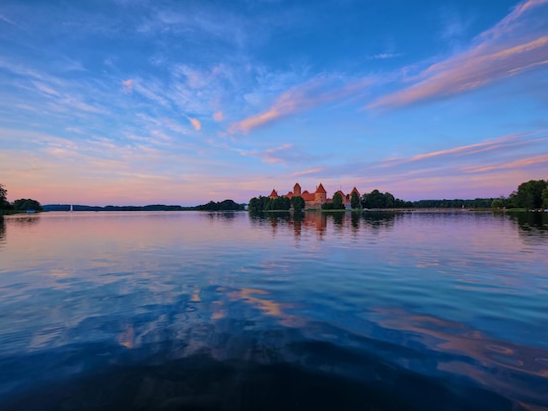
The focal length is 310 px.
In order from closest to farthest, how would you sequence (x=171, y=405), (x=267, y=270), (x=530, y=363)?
(x=171, y=405), (x=530, y=363), (x=267, y=270)

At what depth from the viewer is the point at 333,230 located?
57.0 m

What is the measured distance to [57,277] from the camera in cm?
1911

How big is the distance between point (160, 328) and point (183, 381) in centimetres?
388

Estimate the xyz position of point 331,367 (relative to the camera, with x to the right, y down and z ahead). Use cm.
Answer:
(143, 400, 751)

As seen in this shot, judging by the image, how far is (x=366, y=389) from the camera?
21.4ft

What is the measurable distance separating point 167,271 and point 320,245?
1751cm

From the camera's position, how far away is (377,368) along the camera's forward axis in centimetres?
739

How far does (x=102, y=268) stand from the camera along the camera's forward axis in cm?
2165

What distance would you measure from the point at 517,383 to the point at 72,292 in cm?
1776

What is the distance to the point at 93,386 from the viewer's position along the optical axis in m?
6.94

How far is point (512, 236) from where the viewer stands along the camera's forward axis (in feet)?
132

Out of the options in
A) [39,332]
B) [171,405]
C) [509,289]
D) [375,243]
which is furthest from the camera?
[375,243]

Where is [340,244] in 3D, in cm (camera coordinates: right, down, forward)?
(741, 442, 3364)

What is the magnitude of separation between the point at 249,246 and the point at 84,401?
26.5m

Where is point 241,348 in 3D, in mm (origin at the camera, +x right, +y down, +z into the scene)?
(-890, 4050, 8696)

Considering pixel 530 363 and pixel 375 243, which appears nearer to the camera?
pixel 530 363

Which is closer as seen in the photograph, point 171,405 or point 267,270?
point 171,405

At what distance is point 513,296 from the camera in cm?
1348

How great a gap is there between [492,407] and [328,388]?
3.19m

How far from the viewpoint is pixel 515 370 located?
718 cm

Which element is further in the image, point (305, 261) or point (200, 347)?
point (305, 261)

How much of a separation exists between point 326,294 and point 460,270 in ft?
34.9
